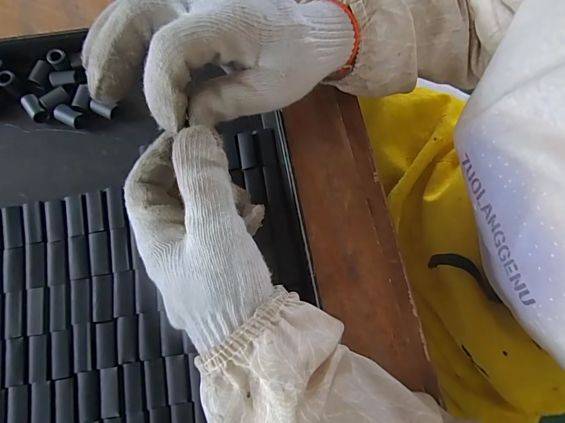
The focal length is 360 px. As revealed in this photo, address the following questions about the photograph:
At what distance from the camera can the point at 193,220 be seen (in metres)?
0.180

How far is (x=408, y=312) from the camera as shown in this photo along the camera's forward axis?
28.6cm

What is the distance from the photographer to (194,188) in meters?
0.180

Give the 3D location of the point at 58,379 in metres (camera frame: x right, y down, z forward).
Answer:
(-0.152, 0.114, 0.241)

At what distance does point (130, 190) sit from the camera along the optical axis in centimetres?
20.4

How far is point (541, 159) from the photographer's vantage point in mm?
195

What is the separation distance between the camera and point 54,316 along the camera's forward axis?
250 mm

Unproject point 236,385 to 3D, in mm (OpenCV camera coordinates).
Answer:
(-21, 81, 165)

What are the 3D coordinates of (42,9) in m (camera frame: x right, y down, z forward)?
(-0.218, -0.184, 0.324)

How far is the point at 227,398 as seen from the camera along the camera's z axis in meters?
0.166

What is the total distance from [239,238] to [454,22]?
25.2 centimetres

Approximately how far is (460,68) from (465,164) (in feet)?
0.383

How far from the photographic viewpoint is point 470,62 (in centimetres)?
32.2

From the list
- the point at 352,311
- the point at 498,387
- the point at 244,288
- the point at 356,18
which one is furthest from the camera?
the point at 498,387

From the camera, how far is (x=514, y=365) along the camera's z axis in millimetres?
356

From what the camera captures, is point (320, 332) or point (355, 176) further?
point (355, 176)

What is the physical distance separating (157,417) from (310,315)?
13.6 cm

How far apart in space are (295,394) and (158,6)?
7.86 inches

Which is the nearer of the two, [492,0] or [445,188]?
[492,0]

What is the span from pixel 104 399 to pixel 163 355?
1.80 inches

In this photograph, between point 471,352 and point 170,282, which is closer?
point 170,282

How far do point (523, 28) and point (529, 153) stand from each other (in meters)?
0.097

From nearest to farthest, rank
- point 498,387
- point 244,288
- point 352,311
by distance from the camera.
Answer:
1. point 244,288
2. point 352,311
3. point 498,387
